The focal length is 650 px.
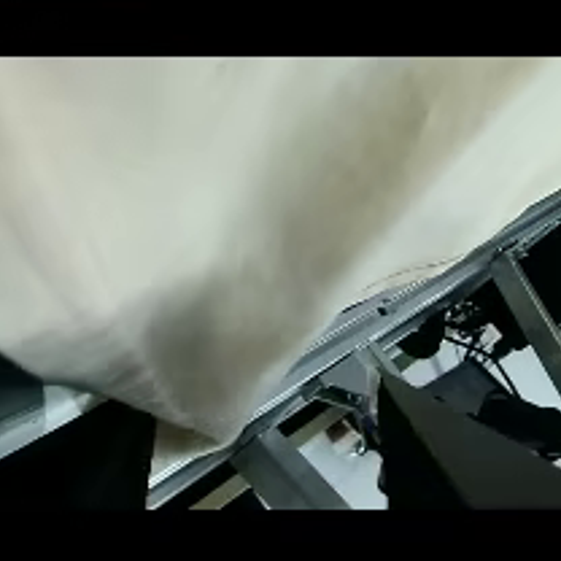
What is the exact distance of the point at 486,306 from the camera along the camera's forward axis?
64.5 cm

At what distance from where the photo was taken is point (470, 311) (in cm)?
65.1

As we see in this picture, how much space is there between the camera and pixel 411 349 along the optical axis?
666mm

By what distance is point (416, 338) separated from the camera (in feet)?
2.15

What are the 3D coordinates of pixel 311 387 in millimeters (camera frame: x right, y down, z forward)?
(16, 56, 339)

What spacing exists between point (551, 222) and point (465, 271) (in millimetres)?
122

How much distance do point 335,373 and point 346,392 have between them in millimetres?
11

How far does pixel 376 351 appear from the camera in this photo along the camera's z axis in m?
0.36

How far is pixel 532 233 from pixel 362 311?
207 mm

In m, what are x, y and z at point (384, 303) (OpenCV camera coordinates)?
(0.061, 0.013, 0.382)

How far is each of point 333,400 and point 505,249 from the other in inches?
8.04

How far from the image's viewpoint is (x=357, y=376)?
346 millimetres

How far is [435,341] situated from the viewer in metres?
0.66

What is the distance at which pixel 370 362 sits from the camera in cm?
35.5

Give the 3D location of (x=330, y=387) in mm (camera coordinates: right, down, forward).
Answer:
(26, 56, 341)

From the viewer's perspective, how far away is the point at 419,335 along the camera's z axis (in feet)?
2.14
